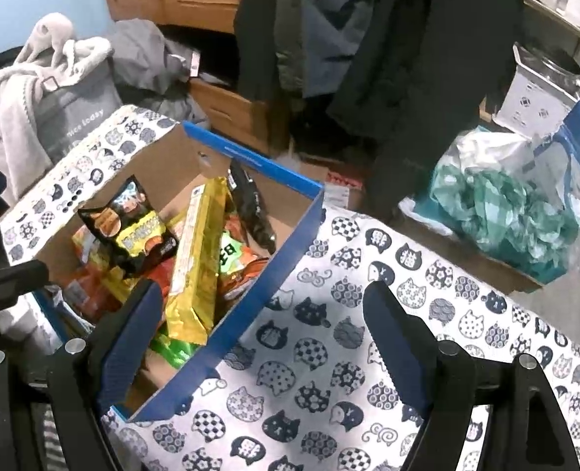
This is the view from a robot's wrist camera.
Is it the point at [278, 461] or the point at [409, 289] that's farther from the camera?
the point at [409, 289]

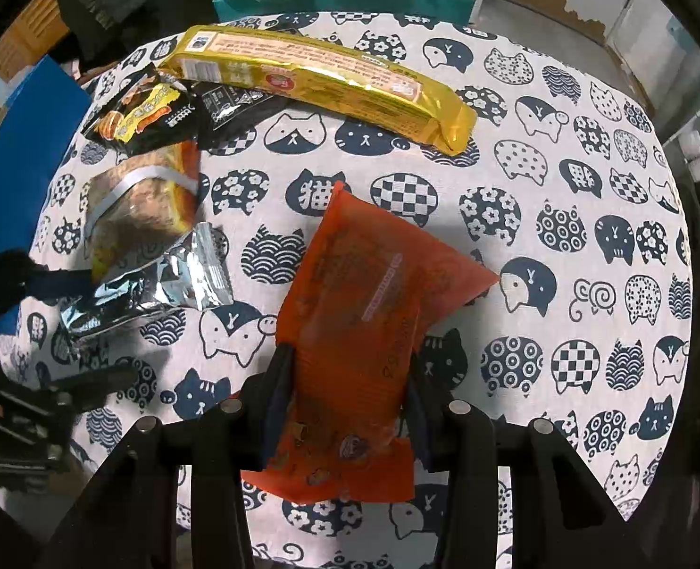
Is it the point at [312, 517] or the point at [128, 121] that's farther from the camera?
the point at [128, 121]

